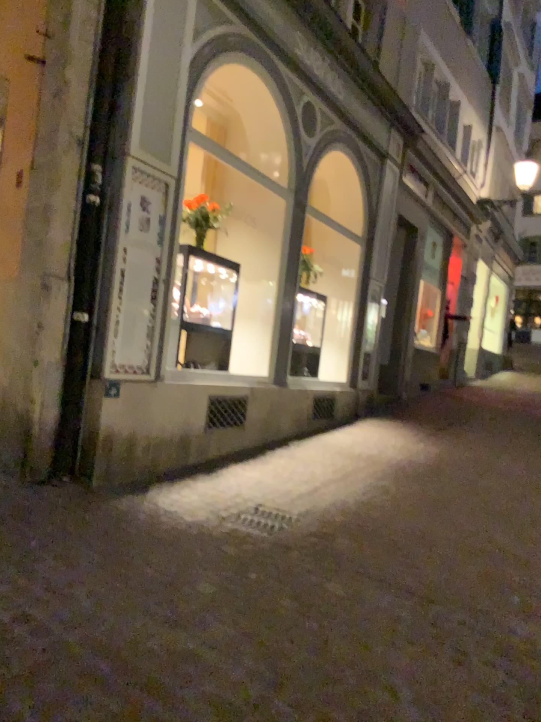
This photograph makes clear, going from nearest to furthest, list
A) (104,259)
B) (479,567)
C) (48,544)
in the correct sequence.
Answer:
(48,544)
(479,567)
(104,259)

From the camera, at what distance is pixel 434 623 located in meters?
2.64

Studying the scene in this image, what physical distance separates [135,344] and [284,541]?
198 cm

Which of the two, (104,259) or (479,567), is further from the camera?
(104,259)

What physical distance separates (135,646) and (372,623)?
1.01 metres

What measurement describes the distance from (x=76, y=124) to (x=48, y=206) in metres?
0.61

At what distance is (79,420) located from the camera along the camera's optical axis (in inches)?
168

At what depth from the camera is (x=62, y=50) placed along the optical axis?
14.1 ft

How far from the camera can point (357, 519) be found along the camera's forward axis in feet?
13.0

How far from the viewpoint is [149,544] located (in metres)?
3.12

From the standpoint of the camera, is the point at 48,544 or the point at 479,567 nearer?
the point at 48,544

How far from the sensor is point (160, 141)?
448 centimetres

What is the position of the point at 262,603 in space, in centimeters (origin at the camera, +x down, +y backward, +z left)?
(109, -260, 3)

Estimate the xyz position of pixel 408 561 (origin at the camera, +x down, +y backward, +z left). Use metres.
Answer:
(1.16, -3.32, -0.77)

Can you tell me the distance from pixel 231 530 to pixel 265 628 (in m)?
1.15

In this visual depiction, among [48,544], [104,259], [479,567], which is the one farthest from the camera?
[104,259]

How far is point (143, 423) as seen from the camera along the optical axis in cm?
466

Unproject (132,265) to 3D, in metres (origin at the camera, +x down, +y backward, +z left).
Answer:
(-0.67, -4.51, 1.04)

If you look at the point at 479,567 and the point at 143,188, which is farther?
the point at 143,188

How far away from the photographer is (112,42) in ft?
14.0

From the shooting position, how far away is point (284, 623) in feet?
8.04

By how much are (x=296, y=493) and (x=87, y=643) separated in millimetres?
2474

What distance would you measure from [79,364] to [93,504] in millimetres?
1103
